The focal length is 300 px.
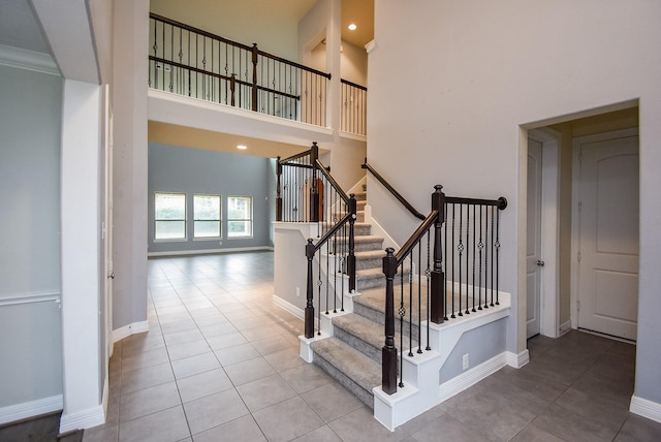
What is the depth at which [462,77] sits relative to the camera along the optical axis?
320cm

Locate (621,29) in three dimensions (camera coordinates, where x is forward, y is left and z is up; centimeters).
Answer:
(219, -216, 142)

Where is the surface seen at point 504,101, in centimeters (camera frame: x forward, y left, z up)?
(285, -168, 115)

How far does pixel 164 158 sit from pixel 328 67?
24.7ft

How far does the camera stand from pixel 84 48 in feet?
5.09

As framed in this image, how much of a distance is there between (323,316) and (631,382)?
107 inches

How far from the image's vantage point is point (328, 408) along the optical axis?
7.23 ft

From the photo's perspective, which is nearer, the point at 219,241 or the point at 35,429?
the point at 35,429

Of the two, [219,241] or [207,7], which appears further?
[219,241]

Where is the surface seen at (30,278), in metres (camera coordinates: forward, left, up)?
(2.09, 2.12, -0.41)

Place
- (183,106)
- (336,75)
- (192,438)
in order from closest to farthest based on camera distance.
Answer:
(192,438) → (183,106) → (336,75)

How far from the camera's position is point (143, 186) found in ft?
12.0

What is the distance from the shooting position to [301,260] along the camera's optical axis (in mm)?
4109

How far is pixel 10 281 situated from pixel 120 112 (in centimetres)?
225

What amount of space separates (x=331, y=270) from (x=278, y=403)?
61.4 inches

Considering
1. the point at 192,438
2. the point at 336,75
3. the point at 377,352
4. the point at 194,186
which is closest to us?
the point at 192,438

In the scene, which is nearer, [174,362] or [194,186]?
[174,362]

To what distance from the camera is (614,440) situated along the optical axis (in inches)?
74.2

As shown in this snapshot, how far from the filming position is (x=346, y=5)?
6090mm

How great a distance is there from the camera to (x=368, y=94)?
177 inches

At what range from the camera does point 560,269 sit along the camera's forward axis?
3.57 metres

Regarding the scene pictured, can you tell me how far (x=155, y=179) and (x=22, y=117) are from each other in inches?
359

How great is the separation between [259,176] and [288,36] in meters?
6.09
